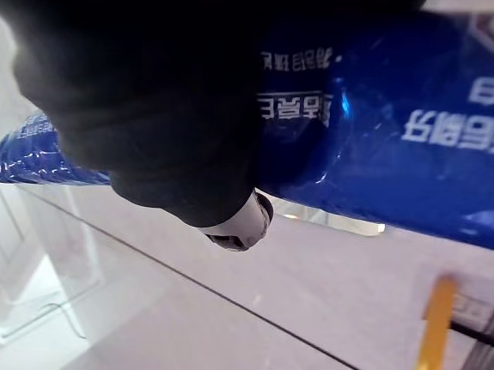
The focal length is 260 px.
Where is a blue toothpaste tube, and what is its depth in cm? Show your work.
Pixel: (393, 118)
Opposite edges: (391, 18), (391, 223)
Size in the image = 223 - 18 = 205 px
Real size ≈ 4.7 cm
Depth = focal length × real size / size in the image = 260 × 4.7 / 205 = 6.0 cm
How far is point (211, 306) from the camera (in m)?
0.431
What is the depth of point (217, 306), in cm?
42.2
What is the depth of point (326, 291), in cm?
30.9
